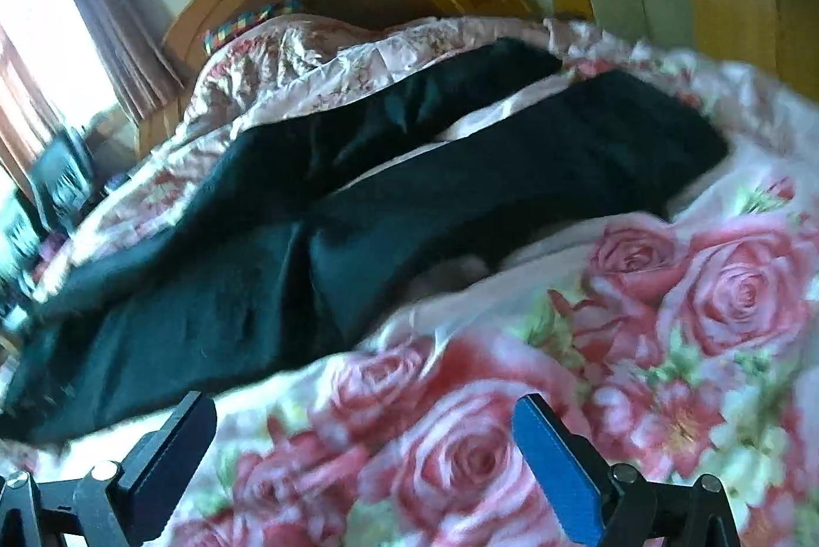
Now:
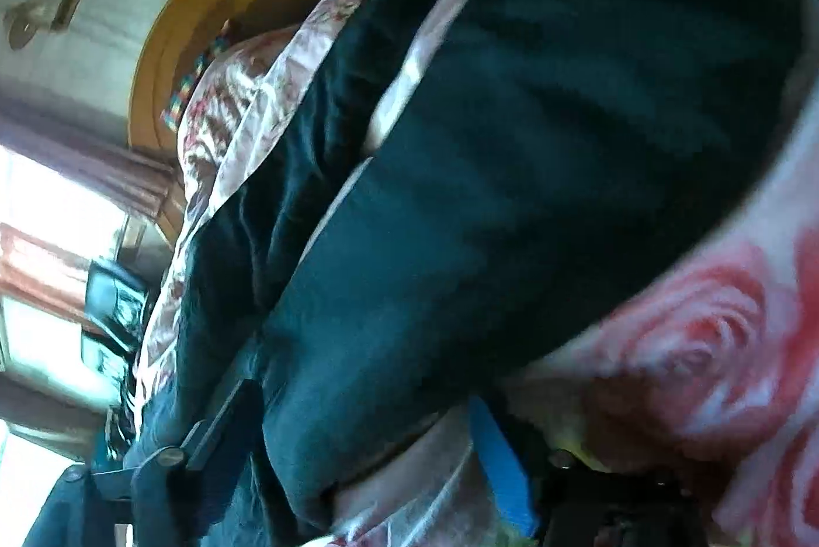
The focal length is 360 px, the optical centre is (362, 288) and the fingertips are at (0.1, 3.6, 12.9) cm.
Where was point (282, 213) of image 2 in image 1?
[355, 141]
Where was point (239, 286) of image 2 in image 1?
[283, 178]
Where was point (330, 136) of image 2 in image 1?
[425, 113]
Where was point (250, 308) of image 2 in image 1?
[290, 194]
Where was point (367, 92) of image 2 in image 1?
[467, 103]
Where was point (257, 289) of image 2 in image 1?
[308, 182]
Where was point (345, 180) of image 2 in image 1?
[423, 145]
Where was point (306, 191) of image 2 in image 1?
[386, 136]
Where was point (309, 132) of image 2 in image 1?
[402, 104]
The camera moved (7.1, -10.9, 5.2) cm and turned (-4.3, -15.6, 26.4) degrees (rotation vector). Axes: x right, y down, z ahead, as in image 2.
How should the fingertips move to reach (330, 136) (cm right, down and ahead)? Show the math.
Match in image 1: (425, 113)
Lens distortion: too large to triangulate
Estimated depth ~ 23.0 cm
Right of the camera ~ -2.2 cm
Down from the camera ~ -10.4 cm
Offset = (right, down, depth) - fingertips = (-2.2, -10.4, 23.0) - (0.1, 3.6, 12.9) = (-2.3, -14.0, 10.1) cm
Between the fingers? no
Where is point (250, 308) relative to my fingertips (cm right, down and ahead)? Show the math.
Match in image 1: (290, 194)
Lens distortion: small
Without the rotation = (290, 194) rotated by (4.3, 15.6, -26.4) degrees = (345, 188)
Parallax in y = 188 - 308 = -120 px
Pixels from centre = 188 - 288 = -100 px
Depth = (focal length * move down - pixels from centre * move ahead) / parallax = (360 * (-10.9) - (-100) * 5.2) / (-120) = (-3924 - (-520)) / (-120) = -3404 / (-120) = 28.4 cm
Right of the camera ~ -9.1 cm
Down from the camera ~ 1.7 cm
Offset = (right, down, depth) - fingertips = (-9.1, 1.7, 28.4) - (0.1, 3.6, 12.9) = (-9.2, -1.9, 15.5) cm
Between the fingers? no
